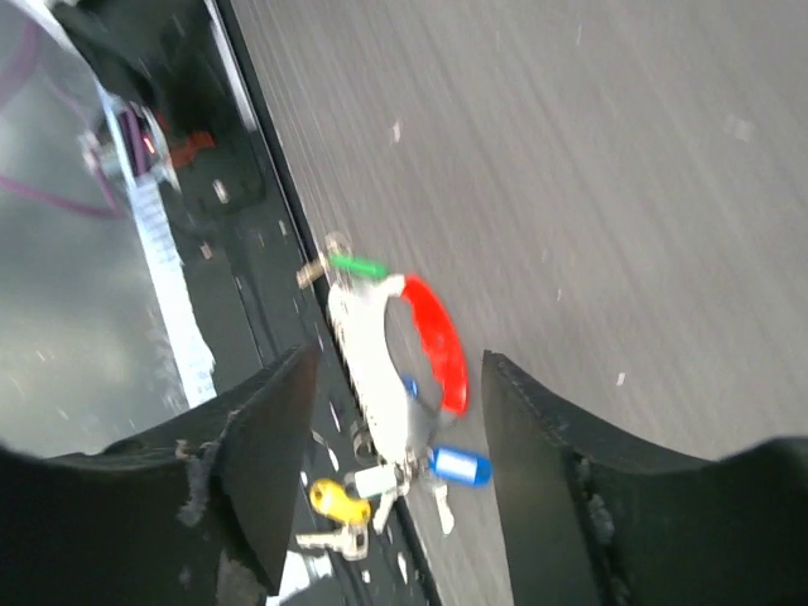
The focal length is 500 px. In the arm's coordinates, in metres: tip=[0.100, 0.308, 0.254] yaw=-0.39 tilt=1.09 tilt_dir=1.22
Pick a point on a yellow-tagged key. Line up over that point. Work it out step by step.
Yellow-tagged key: at (332, 504)
Going straight down, the gripper lands at: (428, 390)
Gap right in the image ≈ -0.074 m
Gap up in the image ≈ -0.086 m
Image right, in the arm's axes = (cos(yaw), sin(yaw)) = (cos(-0.39), sin(-0.39)) = (0.925, -0.380)
Image up, in the arm's axes = (-sin(yaw), cos(yaw)) = (0.380, 0.925)
Move = gap right * image right + gap up * image up = -0.074 * (0.925, -0.380) + (-0.086) * (0.380, 0.925) = (-0.101, -0.051) m
Target = tip + move = (0.100, 0.308) + (-0.101, -0.051) = (-0.001, 0.257) m
Distance to move = sqrt((-0.101)^2 + (-0.051)^2) = 0.113 m
Lined up before the move (within 0.02 m)? 0.113 >= 0.02, so no
